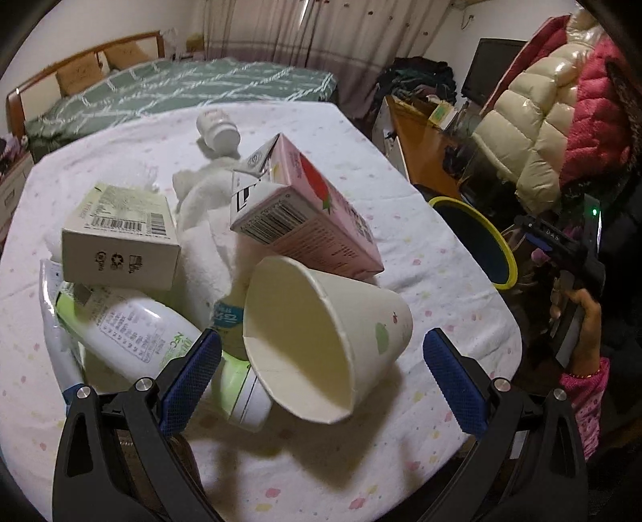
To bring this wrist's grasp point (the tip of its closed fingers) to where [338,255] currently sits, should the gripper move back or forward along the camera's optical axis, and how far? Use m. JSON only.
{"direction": "forward", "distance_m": 0.038}

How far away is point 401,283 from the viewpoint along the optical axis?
235 mm

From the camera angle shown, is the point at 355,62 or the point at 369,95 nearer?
the point at 355,62

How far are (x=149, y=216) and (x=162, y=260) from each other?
3.8 centimetres

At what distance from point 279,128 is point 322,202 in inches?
12.62

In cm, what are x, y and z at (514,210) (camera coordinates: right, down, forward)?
(54.5, -15.1, 51.6)

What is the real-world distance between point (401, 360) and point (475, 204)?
2.559 ft

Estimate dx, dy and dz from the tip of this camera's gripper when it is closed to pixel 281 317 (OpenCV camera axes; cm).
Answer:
(-2.0, -0.6, 0.1)

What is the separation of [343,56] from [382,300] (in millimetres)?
3079

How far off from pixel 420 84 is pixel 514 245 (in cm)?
195.5

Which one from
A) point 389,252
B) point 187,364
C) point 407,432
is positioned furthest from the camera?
point 389,252

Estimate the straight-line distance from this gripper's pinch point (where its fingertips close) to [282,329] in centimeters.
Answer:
1.9

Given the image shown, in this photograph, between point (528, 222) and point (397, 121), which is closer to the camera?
point (528, 222)

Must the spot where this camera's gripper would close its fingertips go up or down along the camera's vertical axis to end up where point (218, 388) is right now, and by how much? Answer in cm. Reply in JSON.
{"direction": "down", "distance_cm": 3.0}

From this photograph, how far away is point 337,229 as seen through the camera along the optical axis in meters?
0.145

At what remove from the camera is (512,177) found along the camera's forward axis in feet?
1.470

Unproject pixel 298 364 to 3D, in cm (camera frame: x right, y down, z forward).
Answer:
(-1.1, 5.3, 12.4)

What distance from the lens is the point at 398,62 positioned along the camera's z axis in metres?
1.760

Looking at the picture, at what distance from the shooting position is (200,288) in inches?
5.35

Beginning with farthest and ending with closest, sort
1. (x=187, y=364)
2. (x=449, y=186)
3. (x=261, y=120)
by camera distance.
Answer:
1. (x=449, y=186)
2. (x=261, y=120)
3. (x=187, y=364)

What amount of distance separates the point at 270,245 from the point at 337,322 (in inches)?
2.71

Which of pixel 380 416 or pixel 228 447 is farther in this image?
pixel 380 416

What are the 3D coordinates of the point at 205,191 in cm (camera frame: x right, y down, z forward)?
(-9.2, -6.0, 18.1)

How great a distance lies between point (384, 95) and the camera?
179.7 cm

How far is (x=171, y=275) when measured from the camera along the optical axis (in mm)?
130

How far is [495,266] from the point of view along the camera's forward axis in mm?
437

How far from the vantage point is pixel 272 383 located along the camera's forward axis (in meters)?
0.116
